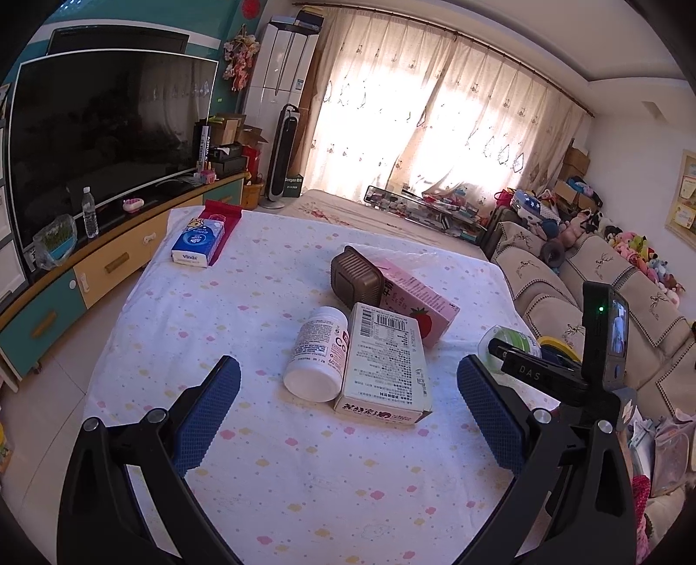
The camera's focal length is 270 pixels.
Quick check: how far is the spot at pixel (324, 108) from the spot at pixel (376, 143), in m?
0.67 m.
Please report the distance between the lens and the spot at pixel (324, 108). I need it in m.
2.33 m.
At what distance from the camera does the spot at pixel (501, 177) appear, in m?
2.37 m.
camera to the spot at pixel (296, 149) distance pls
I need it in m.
2.38 m.
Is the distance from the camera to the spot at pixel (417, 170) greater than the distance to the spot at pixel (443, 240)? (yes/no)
Yes.
